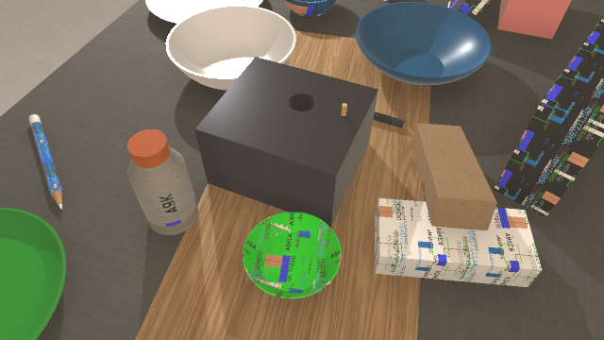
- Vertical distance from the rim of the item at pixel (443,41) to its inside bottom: 4.2 cm
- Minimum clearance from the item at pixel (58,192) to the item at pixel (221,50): 15.9 cm
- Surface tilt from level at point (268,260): 0°
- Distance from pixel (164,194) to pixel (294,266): 12.5 cm
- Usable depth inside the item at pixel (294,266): 1.4 cm
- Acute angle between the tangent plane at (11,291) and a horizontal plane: 0°
